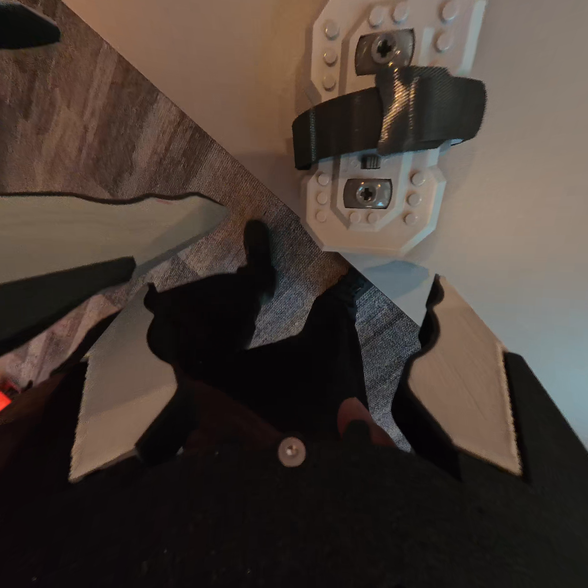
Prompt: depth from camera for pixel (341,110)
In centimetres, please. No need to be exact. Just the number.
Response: 9

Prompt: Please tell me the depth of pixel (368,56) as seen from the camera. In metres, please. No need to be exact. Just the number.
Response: 0.09

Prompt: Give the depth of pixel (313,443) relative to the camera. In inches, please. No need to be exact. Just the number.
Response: 2

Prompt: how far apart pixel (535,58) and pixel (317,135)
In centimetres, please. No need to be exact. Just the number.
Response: 10

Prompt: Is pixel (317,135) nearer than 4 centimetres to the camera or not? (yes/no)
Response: no

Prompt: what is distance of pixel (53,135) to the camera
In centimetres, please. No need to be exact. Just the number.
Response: 105

